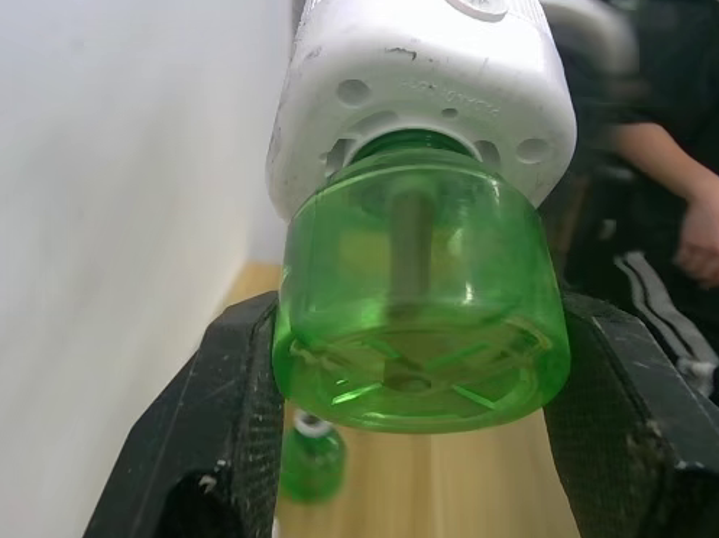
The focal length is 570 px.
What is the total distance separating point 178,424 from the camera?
63 mm

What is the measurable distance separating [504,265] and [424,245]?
0.011 m

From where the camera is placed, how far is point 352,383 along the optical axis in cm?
8.3

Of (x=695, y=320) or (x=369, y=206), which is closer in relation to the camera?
(x=369, y=206)

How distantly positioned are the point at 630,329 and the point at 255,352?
0.162 ft

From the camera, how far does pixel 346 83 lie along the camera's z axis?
8.9 cm

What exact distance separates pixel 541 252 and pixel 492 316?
17 mm

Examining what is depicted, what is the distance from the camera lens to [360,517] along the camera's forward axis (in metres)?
0.355

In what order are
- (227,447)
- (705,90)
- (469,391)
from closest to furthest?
(227,447) → (469,391) → (705,90)

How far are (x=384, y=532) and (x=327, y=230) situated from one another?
31.5 cm

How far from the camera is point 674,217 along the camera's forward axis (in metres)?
0.911

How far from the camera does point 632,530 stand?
0.063 meters

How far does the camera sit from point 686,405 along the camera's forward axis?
6.4 centimetres

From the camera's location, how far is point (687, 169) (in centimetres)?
88.8

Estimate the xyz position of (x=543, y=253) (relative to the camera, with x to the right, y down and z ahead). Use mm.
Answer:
(26, -2, 82)

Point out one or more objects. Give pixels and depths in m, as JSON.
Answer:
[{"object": "bottle", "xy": [408, 310], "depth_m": 0.071}, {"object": "seated person", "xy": [709, 207], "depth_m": 0.877}, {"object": "heater", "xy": [420, 62], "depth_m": 0.084}]

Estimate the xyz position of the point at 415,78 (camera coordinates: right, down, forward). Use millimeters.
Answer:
(8, -29, 86)

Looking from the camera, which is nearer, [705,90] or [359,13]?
[359,13]
